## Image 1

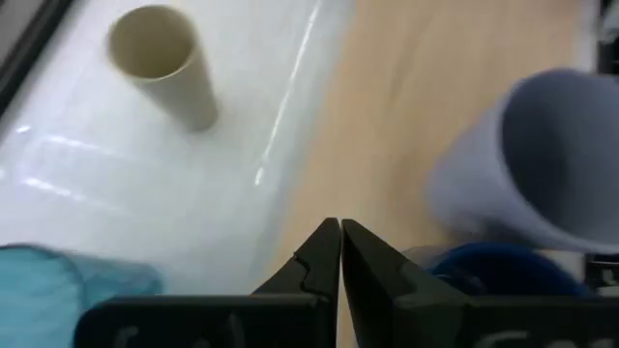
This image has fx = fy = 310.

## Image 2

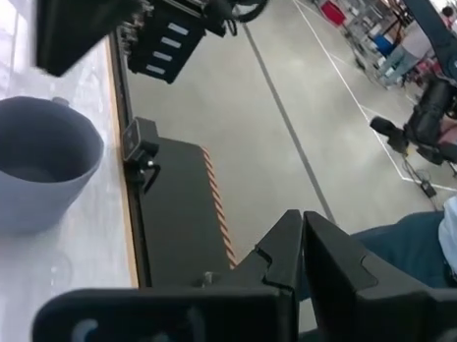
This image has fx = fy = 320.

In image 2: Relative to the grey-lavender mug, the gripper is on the right.
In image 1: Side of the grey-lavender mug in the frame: right.
